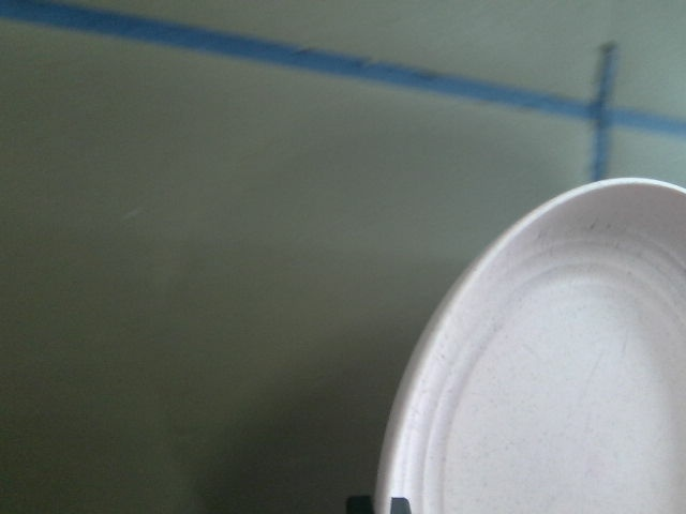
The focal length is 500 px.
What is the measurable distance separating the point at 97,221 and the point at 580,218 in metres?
0.198

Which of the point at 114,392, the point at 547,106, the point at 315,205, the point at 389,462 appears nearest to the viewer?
the point at 389,462

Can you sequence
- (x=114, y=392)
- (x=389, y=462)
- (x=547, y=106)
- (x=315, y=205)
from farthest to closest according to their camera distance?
1. (x=547, y=106)
2. (x=315, y=205)
3. (x=114, y=392)
4. (x=389, y=462)

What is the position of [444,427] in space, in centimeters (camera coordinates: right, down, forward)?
(3.7, 6.2, 18.3)

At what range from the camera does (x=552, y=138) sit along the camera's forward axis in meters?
0.297

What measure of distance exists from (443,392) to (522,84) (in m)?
0.198

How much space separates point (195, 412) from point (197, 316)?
0.140 feet

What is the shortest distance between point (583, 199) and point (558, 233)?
1.6 cm

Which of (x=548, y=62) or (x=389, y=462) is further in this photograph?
(x=548, y=62)

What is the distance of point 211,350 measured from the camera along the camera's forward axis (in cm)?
22.5

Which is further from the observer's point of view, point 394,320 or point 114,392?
point 394,320

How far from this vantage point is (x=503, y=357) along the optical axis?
196 millimetres

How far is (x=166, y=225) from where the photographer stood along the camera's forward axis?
221 mm

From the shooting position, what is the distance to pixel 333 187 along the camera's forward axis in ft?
0.814

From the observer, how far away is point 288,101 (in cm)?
24.2

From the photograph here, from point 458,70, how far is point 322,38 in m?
0.079

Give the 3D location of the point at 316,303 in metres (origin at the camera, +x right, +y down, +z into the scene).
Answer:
(-0.013, 0.021, 0.243)

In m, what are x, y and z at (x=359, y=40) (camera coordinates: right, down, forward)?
(0.008, -0.113, 0.255)

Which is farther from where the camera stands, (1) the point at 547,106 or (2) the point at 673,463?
(1) the point at 547,106

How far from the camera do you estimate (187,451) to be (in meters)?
0.220

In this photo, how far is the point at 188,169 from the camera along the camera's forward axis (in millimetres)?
225

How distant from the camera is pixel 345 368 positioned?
0.810ft

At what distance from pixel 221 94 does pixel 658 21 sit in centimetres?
29.9
